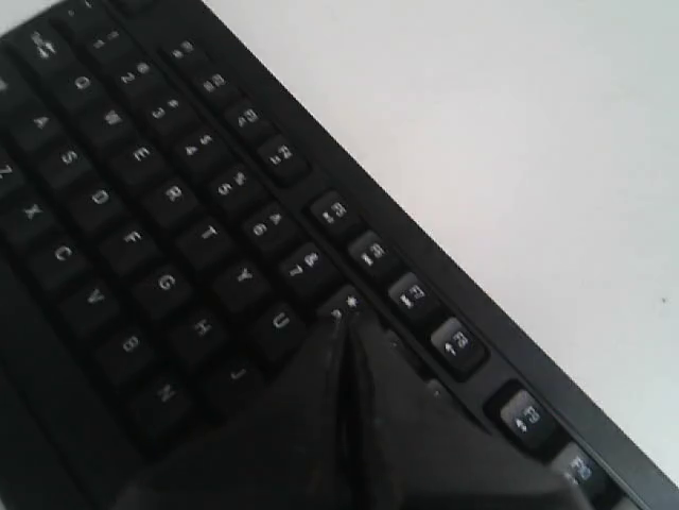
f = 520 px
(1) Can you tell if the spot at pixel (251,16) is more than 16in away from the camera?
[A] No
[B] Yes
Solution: A
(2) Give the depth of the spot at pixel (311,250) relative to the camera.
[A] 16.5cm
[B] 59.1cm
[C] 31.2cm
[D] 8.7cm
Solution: A
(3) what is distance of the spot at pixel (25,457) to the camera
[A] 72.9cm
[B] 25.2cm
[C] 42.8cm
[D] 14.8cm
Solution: D
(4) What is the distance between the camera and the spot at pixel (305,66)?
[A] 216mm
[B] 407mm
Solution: A
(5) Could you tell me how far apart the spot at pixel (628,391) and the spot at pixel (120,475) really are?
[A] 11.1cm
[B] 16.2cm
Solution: B
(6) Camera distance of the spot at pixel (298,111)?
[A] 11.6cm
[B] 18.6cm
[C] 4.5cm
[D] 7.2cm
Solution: B
